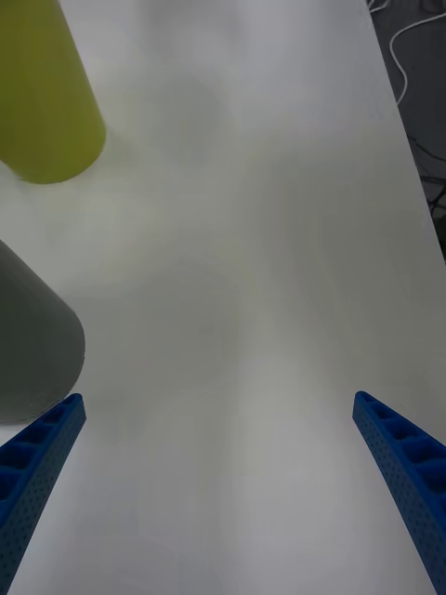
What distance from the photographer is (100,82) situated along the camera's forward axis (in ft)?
2.00

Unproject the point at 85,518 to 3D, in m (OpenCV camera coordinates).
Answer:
(-0.137, 0.222, 0.367)

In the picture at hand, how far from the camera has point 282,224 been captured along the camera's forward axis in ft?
1.55

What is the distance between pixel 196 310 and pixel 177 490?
7.67 inches

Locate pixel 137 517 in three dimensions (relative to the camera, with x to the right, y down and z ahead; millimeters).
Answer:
(-85, 218, 362)

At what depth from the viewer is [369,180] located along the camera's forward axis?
1.597 feet

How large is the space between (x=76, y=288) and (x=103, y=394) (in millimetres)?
143

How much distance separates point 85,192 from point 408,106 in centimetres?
160.8

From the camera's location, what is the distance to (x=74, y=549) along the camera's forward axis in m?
0.36

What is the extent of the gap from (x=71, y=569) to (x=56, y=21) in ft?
1.85

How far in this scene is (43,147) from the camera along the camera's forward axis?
0.47m

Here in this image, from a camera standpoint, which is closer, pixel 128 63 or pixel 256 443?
pixel 256 443

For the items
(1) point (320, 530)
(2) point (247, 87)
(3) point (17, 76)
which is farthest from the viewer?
(2) point (247, 87)

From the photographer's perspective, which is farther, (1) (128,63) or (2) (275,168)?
(1) (128,63)

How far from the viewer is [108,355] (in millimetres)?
428

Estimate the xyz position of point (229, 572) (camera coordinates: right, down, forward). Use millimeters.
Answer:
(7, 255, 338)

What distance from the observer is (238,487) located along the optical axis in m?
0.36

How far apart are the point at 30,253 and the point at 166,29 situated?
473mm

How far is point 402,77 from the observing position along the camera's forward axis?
1632 millimetres

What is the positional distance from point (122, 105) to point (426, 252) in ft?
1.65

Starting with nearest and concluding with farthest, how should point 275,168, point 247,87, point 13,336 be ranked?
point 13,336
point 275,168
point 247,87

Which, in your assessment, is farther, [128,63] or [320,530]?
[128,63]

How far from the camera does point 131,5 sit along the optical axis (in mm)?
680
